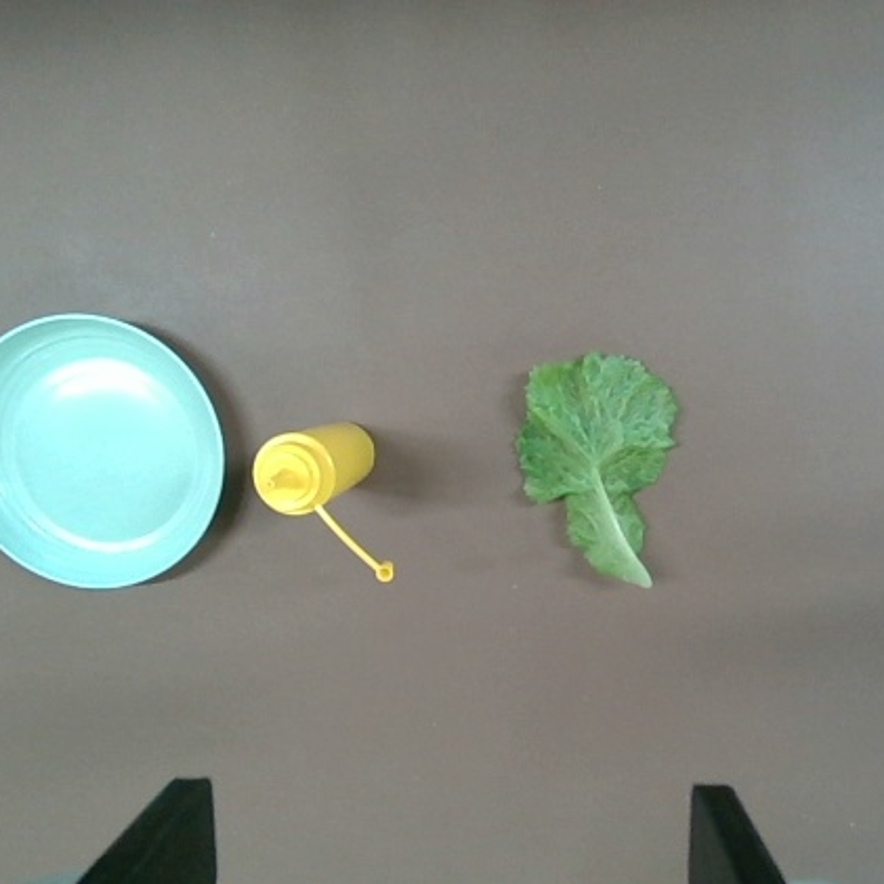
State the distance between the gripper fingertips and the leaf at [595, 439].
Approximately 17.3 inches

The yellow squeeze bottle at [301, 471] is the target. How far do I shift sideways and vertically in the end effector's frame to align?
4.2 inches left / 1.8 inches up

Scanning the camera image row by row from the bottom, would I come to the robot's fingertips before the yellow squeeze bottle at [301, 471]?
Yes

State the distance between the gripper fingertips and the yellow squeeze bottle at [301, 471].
Approximately 12.7 inches

